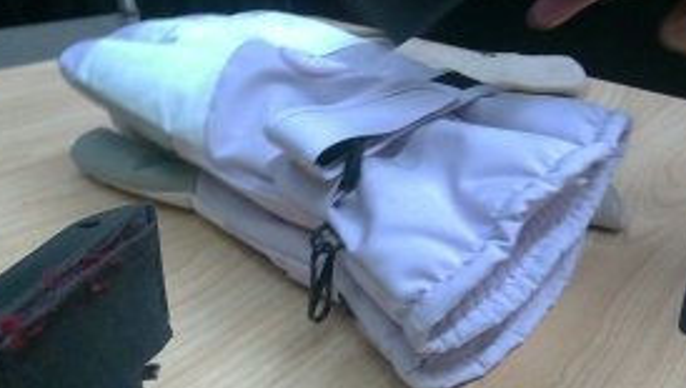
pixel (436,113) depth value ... 17.8 cm
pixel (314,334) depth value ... 18.7 cm
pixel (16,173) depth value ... 29.3 cm
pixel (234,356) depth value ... 17.7 cm
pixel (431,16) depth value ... 16.5 cm
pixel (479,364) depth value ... 16.8 cm
